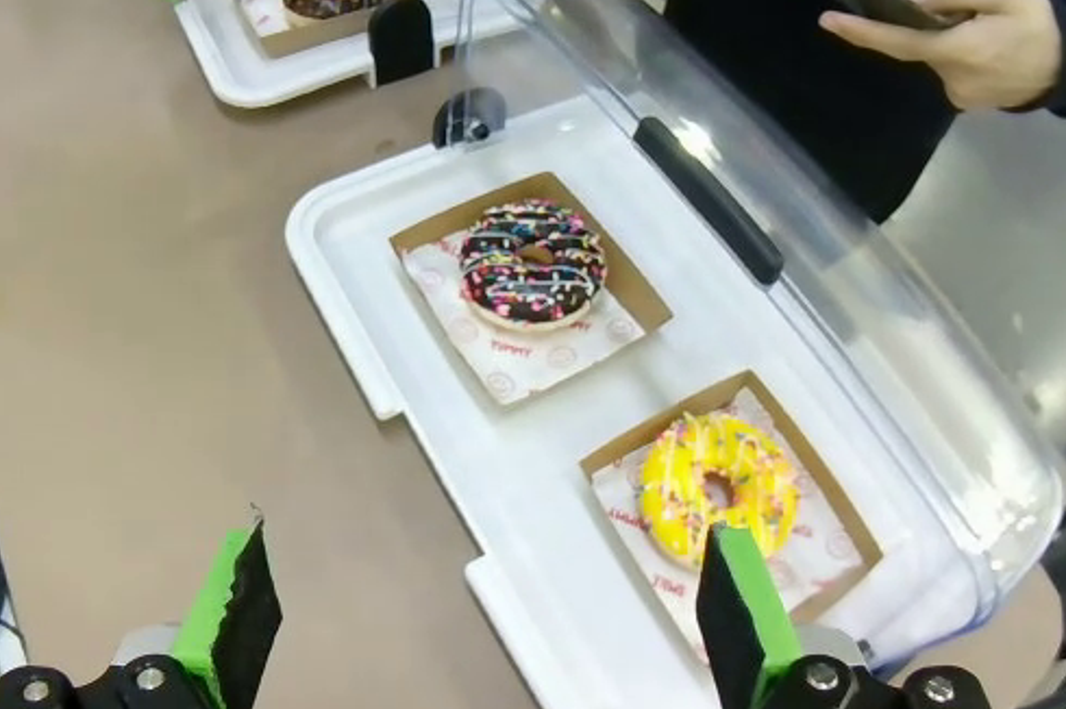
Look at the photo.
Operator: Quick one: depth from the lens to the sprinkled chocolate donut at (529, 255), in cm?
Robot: 49.3 centimeters from the camera.
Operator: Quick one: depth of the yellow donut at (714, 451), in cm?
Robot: 42.8 centimeters from the camera.
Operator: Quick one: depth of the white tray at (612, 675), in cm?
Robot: 39.0 centimeters from the camera.
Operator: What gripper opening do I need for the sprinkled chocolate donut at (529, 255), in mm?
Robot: About 92 millimeters.
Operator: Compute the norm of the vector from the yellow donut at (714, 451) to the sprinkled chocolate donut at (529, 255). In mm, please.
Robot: I get 167 millimeters.
